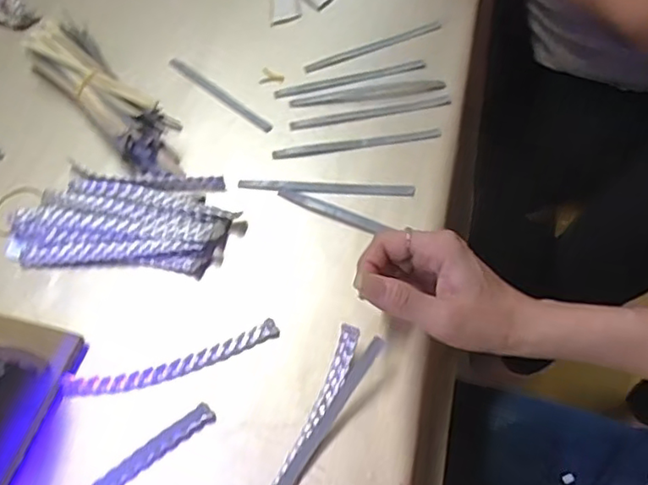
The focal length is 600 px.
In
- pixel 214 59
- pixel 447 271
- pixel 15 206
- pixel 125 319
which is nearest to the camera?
pixel 447 271

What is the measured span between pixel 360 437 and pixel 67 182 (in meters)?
0.32

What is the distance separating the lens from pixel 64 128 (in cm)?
54.5

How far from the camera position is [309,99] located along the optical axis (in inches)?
21.71

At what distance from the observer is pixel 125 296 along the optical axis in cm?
45.3

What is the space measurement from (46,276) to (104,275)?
4.4 centimetres

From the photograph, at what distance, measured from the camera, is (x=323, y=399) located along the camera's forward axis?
0.39 meters

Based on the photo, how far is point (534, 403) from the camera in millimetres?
516

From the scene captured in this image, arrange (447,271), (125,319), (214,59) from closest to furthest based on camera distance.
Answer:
(447,271)
(125,319)
(214,59)

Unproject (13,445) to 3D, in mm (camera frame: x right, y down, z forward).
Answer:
(-198, 130, 385)

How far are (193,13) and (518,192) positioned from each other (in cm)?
45.3

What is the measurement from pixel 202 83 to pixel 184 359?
287 millimetres

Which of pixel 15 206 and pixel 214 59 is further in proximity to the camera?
pixel 214 59

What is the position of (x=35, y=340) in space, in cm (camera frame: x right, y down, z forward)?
(-19.6, 6.7, 40.9)

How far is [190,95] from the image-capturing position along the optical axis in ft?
1.89

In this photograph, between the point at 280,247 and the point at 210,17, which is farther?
the point at 210,17

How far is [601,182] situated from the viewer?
2.424 feet

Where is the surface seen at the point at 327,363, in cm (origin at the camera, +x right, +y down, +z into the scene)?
(0.3, 8.2, 40.7)

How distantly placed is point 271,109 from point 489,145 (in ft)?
1.08

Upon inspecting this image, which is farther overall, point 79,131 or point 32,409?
point 79,131

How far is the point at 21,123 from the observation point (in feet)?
1.84

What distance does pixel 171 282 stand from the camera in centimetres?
45.9

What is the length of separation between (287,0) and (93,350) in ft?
1.36
